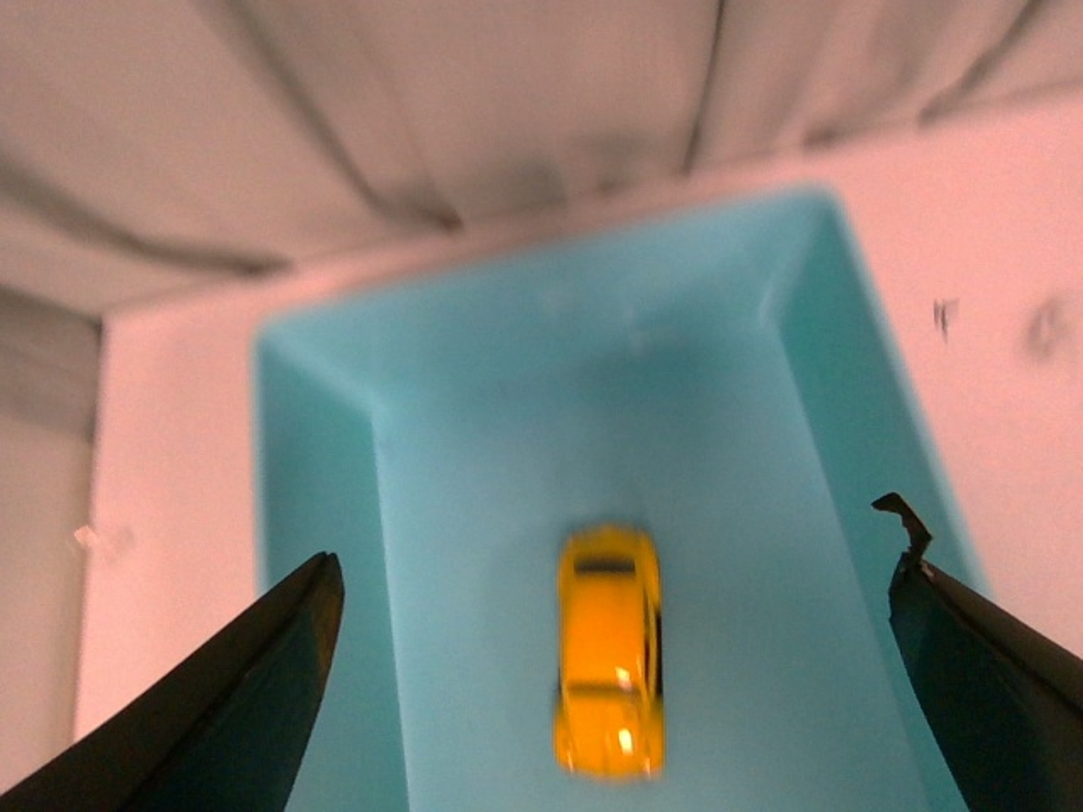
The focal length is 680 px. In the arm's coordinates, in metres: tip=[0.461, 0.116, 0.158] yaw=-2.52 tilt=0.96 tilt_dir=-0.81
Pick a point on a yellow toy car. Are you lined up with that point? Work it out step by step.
Yellow toy car: at (606, 719)
Spot straight below the gripper: (645, 657)
Gap right in the image ≈ -0.017 m
Gap up in the image ≈ -0.024 m
Image right, in the arm's axes = (cos(yaw), sin(yaw)) = (cos(-2.52), sin(-2.52)) = (-0.813, -0.582)
Image up, in the arm's axes = (-sin(yaw), cos(yaw)) = (0.582, -0.813)
Move = gap right * image right + gap up * image up = -0.017 * (-0.813, -0.582) + (-0.024) * (0.582, -0.813) = (0.000, 0.029) m
Goal = tip + move = (0.461, 0.116) + (0.000, 0.029) = (0.461, 0.145) m
Distance to move = sqrt(0.000^2 + 0.029^2) = 0.029 m
Lined up (within 0.02 m)? 0.029 >= 0.02, so no
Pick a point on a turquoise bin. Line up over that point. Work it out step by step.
Turquoise bin: at (686, 376)
Spot straight below the gripper: (645, 657)
Gap right in the image ≈ 0.027 m
Gap up in the image ≈ 0.142 m
Image right, in the arm's axes = (cos(yaw), sin(yaw)) = (cos(-2.52), sin(-2.52)) = (-0.813, -0.582)
Image up, in the arm's axes = (-sin(yaw), cos(yaw)) = (0.582, -0.813)
Move = gap right * image right + gap up * image up = 0.027 * (-0.813, -0.582) + 0.142 * (0.582, -0.813) = (0.061, -0.131) m
Goal = tip + move = (0.461, 0.116) + (0.061, -0.131) = (0.522, -0.015) m
Distance to move = sqrt(0.061^2 + (-0.131)^2) = 0.145 m
Lined up already (within 0.02 m)? 0.145 >= 0.02, so no
